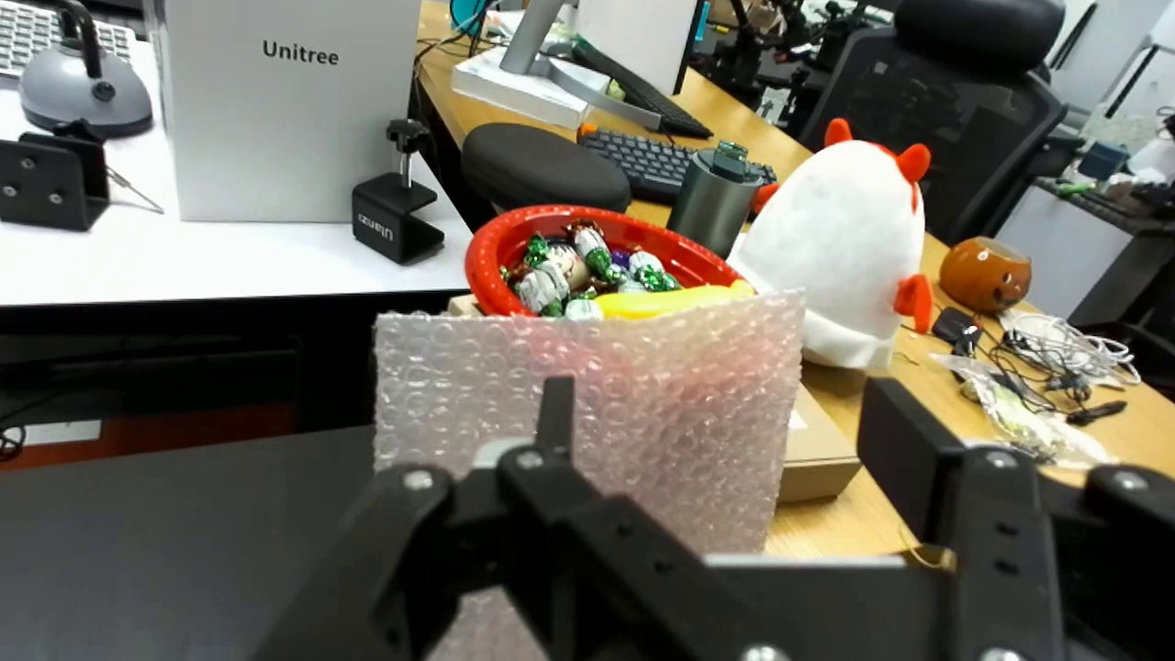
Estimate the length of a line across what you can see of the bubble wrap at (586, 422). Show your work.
True span ≈ 18.9 cm
Edge pixels: (376, 422), (787, 422)
Span in pixels = 787 − 376 = 411 px
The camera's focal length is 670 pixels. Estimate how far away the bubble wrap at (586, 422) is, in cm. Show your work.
Depth = focal length × true span / span in pixels = 670 × 18.9 / 411 = 30.8 cm
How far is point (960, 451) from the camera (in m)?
0.12
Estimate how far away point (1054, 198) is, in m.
2.65
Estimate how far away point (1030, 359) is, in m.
0.88
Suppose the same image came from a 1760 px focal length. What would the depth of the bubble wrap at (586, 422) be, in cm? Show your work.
Depth = focal length × true span / span in pixels = 1760 × 18.9 / 411 = 80.9 cm
